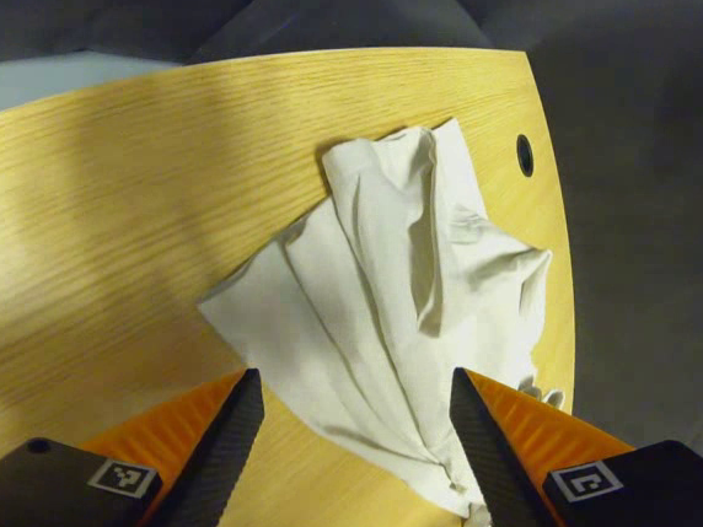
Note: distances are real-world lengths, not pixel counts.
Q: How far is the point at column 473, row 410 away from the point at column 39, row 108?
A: Best guess: 200 millimetres.
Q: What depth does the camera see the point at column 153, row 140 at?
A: 143 millimetres from the camera.
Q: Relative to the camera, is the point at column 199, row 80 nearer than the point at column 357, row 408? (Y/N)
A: Y
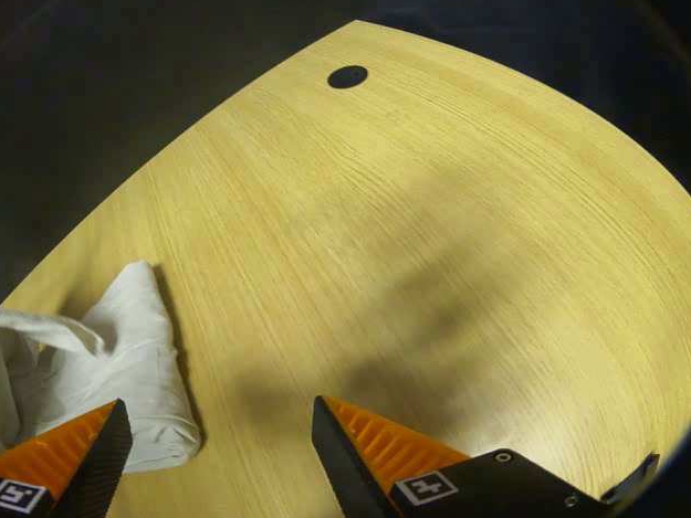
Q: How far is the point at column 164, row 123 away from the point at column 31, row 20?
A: Best guess: 262 millimetres.
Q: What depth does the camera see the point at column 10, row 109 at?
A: 241 millimetres from the camera.
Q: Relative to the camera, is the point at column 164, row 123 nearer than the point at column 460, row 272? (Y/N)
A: N
